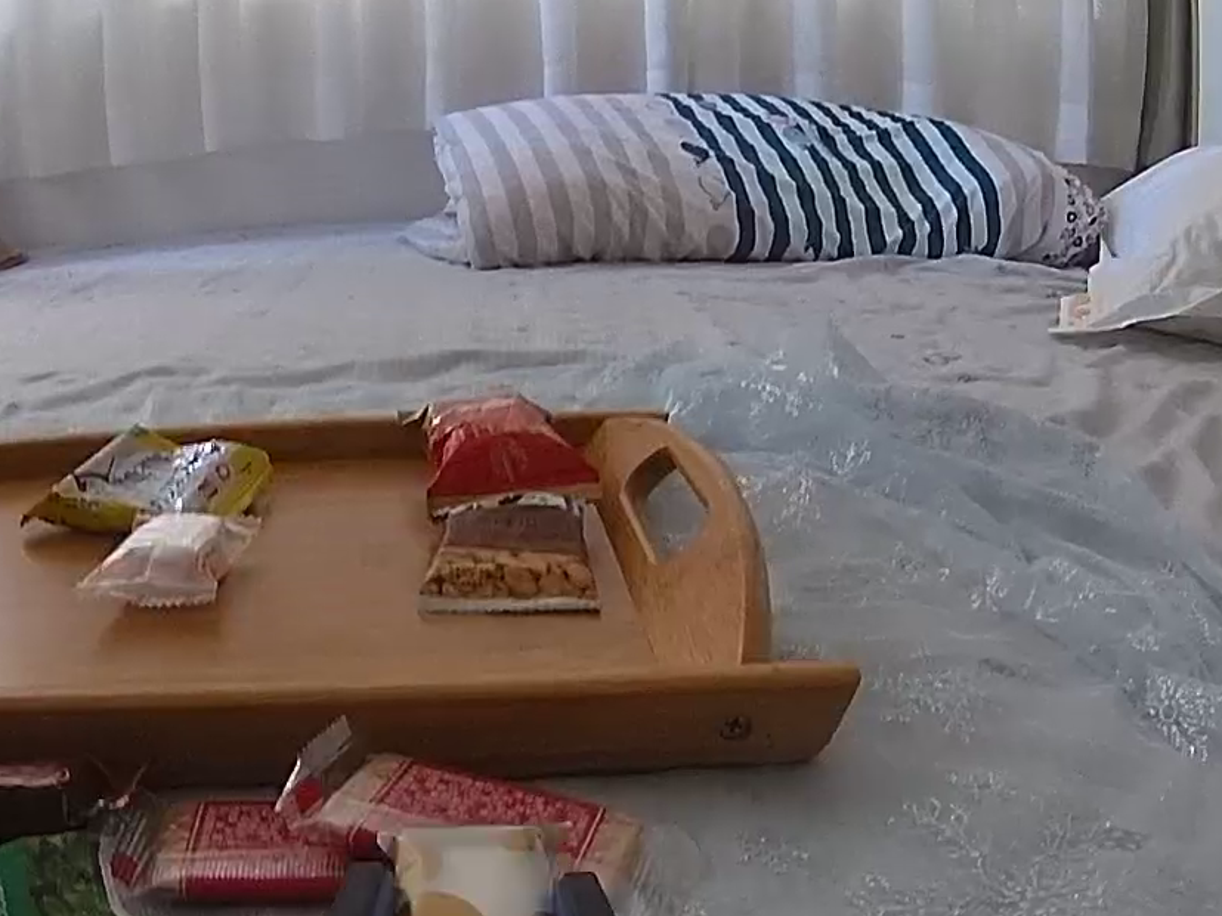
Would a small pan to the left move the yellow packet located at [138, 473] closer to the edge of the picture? No
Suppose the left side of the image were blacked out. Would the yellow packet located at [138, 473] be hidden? Yes
